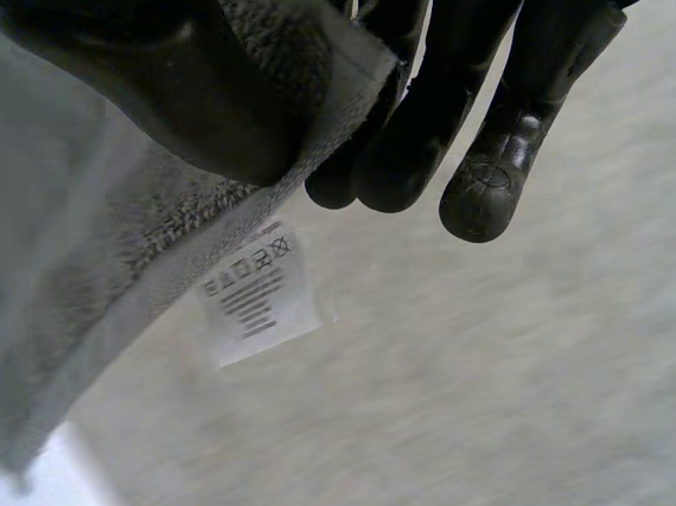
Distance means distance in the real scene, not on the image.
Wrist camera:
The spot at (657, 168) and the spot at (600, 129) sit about 86 millimetres from each other.
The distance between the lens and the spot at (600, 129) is 584 millimetres.
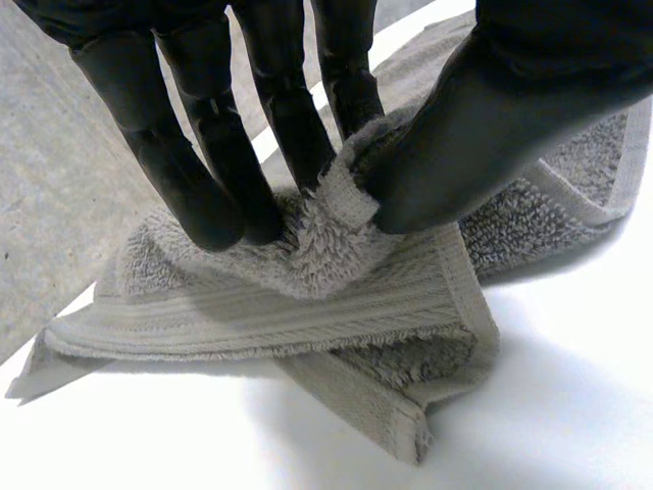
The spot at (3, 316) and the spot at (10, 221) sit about 128 millimetres from each other.
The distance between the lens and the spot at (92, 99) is 590 millimetres.
